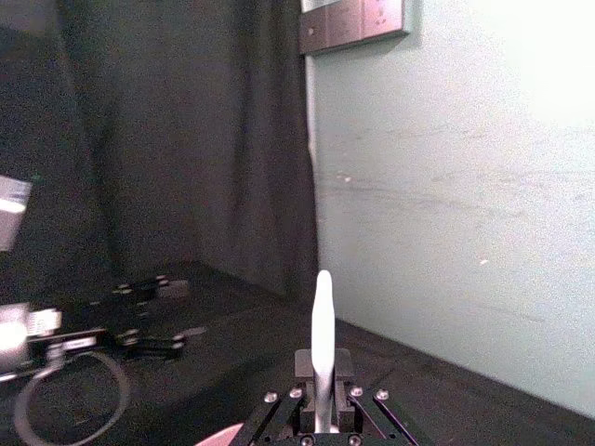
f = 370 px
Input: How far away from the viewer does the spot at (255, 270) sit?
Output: about 97.4 cm
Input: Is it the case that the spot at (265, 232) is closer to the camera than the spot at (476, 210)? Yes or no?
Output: no
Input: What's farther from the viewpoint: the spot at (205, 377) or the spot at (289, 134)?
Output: the spot at (289, 134)
